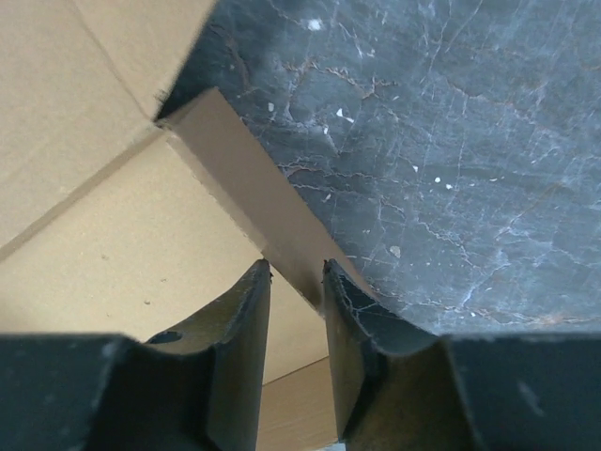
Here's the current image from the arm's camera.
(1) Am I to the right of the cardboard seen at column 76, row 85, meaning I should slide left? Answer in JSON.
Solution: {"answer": true}
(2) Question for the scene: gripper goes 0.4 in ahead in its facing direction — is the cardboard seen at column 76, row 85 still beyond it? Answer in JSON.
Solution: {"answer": true}
